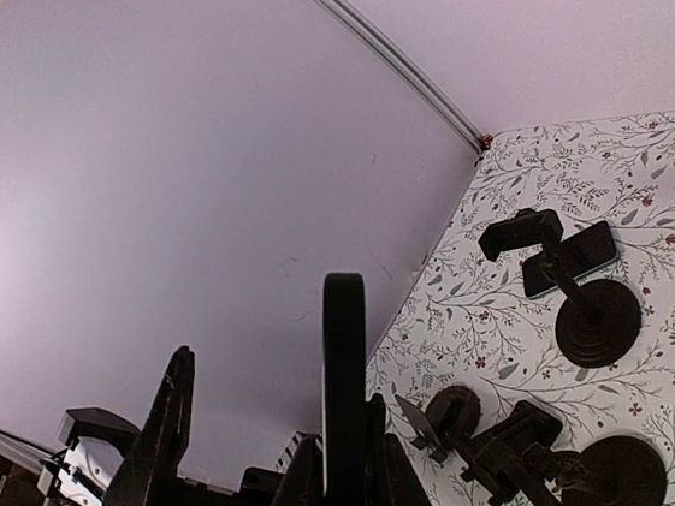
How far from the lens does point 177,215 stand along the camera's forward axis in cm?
63.9

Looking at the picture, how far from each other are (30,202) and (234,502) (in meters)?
0.603

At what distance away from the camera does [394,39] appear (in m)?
0.725

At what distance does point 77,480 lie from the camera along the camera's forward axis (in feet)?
0.915

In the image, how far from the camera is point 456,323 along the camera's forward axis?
0.616 metres

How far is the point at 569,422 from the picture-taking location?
0.383 meters

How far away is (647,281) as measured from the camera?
1.270 feet

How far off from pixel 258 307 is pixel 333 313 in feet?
2.164

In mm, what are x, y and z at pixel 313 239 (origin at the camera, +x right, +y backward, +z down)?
(-44, -745, -24)

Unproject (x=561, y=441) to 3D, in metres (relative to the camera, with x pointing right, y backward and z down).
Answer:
(0.247, -0.377, 0.212)

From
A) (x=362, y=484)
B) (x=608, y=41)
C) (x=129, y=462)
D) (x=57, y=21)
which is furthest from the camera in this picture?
(x=57, y=21)

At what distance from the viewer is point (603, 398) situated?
0.365m

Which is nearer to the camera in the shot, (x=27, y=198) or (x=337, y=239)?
(x=27, y=198)

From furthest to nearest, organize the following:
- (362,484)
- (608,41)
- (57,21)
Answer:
(57,21) → (608,41) → (362,484)

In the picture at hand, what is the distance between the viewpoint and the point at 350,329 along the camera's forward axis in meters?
0.076

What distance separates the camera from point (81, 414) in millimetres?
325

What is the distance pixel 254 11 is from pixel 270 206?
360 mm

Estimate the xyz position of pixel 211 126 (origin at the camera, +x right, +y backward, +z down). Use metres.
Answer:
(-0.212, -0.643, -0.210)

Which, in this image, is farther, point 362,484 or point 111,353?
point 111,353

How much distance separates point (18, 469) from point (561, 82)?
51.46 inches

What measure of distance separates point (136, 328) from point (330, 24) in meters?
0.656

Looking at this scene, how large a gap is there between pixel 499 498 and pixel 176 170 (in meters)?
0.655
